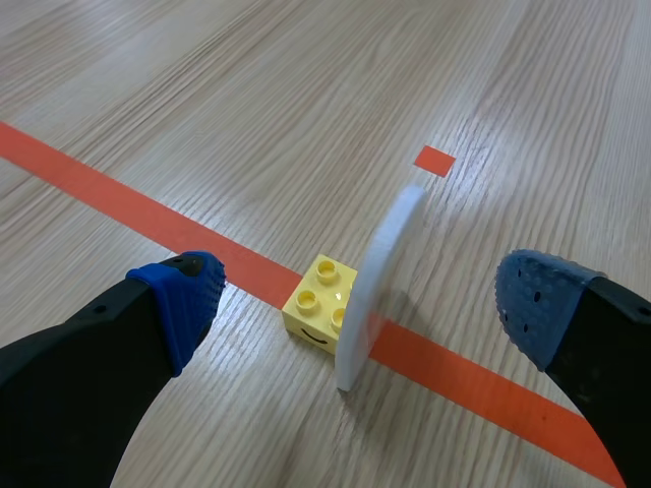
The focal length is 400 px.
The camera is separated from the yellow brick @ column 320, row 302 by 6.3 inches.
Subtracting the depth of pixel column 632, row 351 from that of pixel column 455, row 184 gives 5.9 inches.
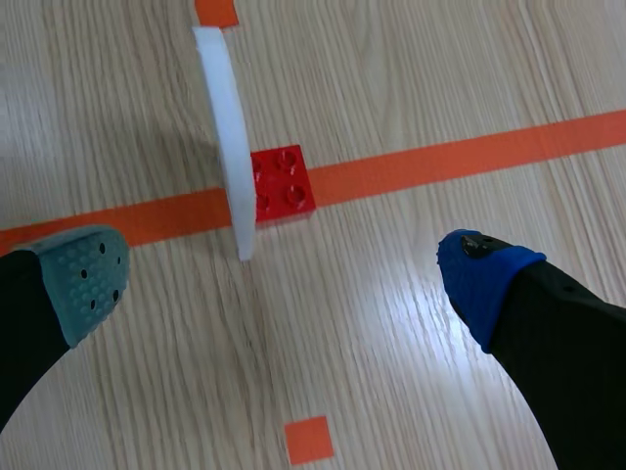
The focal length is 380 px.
The camera is separated from the red brick @ column 285, row 185 by 6.7 inches.
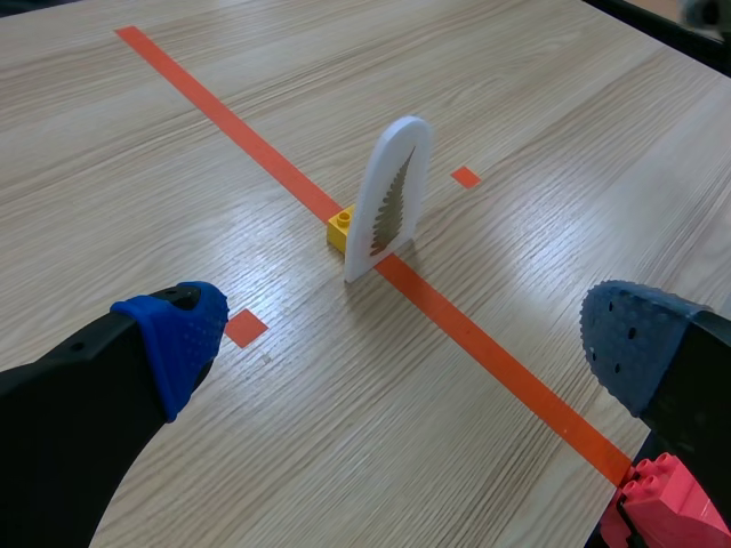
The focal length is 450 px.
The camera is separated from the red brick @ column 663, row 502 by 8.6 inches.
